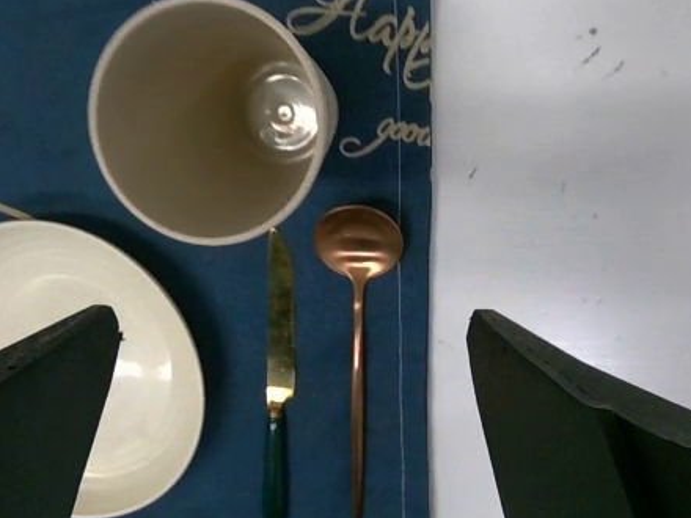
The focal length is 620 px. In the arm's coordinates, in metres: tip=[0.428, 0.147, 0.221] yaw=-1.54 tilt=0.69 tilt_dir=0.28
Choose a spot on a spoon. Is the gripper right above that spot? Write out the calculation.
Spoon: pixel (357, 239)
Going straight down, the gripper lands at: (373, 210)
Offset right in the picture ≈ -0.008 m
Offset up in the picture ≈ -0.016 m
Picture right, in the arm's axes = (cos(yaw), sin(yaw)) = (cos(-1.54), sin(-1.54)) = (0.031, -1.000)
Picture up, in the arm's axes = (-sin(yaw), cos(yaw)) = (1.000, 0.031)
Move = offset right × picture right + offset up × picture up = -0.008 × (0.031, -1.000) + (-0.016) × (1.000, 0.031) = (-0.016, 0.008) m
Target = tip + move = (0.428, 0.147) + (-0.016, 0.008) = (0.412, 0.155) m
Length of the move = √((-0.016)² + 0.008²) = 0.018 m
Lined up (within 0.02 m)? 0.018 < 0.02, so yes
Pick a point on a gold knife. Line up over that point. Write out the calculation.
Gold knife: pixel (280, 355)
Going straight down, the gripper lands at: (373, 210)
Offset right in the picture ≈ -0.056 m
Offset up in the picture ≈ -0.093 m
Picture right, in the arm's axes = (cos(yaw), sin(yaw)) = (cos(-1.54), sin(-1.54)) = (0.031, -1.000)
Picture up, in the arm's axes = (-sin(yaw), cos(yaw)) = (1.000, 0.031)
Move = offset right × picture right + offset up × picture up = -0.056 × (0.031, -1.000) + (-0.093) × (1.000, 0.031) = (-0.095, 0.053) m
Target = tip + move = (0.428, 0.147) + (-0.095, 0.053) = (0.333, 0.200) m
Length of the move = √((-0.095)² + 0.053²) = 0.109 m
Lined up before the move (within 0.02 m)? 0.109 ≥ 0.02, so no
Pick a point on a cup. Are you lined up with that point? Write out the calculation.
Cup: pixel (214, 113)
Going straight down, the gripper lands at: (373, 210)
Offset right in the picture ≈ -0.079 m
Offset up in the picture ≈ 0.049 m
Picture right, in the arm's axes = (cos(yaw), sin(yaw)) = (cos(-1.54), sin(-1.54)) = (0.031, -1.000)
Picture up, in the arm's axes = (-sin(yaw), cos(yaw)) = (1.000, 0.031)
Move = offset right × picture right + offset up × picture up = -0.079 × (0.031, -1.000) + 0.049 × (1.000, 0.031) = (0.047, 0.081) m
Target = tip + move = (0.428, 0.147) + (0.047, 0.081) = (0.475, 0.228) m
Length of the move = √(0.047² + 0.081²) = 0.094 m
Lined up (within 0.02 m)? 0.094 ≥ 0.02, so no
